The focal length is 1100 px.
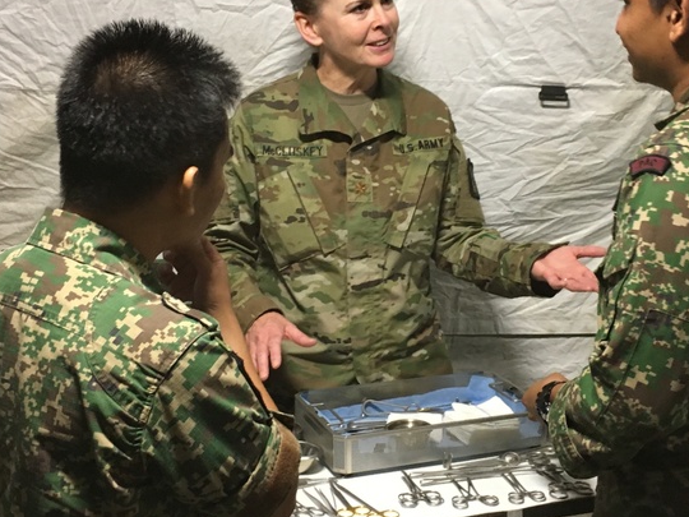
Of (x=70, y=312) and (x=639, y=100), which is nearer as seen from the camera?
(x=70, y=312)

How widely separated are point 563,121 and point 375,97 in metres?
0.51

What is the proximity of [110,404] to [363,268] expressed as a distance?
1135mm

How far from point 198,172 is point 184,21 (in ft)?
4.30

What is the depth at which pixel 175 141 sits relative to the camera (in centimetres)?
117

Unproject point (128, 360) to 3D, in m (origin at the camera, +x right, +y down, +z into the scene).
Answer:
(-0.22, 0.10, 1.11)

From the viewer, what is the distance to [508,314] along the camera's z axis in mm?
2630

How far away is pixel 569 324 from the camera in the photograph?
2645 millimetres

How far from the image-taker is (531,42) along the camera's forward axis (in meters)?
2.46

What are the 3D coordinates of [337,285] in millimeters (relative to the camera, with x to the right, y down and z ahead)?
(-13, 54, 2217)

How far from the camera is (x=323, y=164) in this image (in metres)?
2.21

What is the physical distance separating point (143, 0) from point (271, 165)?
52 centimetres

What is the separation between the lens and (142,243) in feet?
4.08

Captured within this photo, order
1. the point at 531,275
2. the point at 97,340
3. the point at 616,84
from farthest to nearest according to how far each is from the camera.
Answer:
the point at 616,84 > the point at 531,275 > the point at 97,340

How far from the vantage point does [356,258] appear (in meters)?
2.22

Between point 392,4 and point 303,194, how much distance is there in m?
0.42

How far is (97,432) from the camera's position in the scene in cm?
113

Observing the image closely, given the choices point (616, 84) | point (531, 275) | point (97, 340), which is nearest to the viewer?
point (97, 340)

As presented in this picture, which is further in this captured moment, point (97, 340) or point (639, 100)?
point (639, 100)

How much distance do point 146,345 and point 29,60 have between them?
4.95ft

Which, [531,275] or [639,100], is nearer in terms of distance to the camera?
[531,275]

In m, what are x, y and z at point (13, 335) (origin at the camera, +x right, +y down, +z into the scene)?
(-0.34, 0.08, 1.16)

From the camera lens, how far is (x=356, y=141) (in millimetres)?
2207
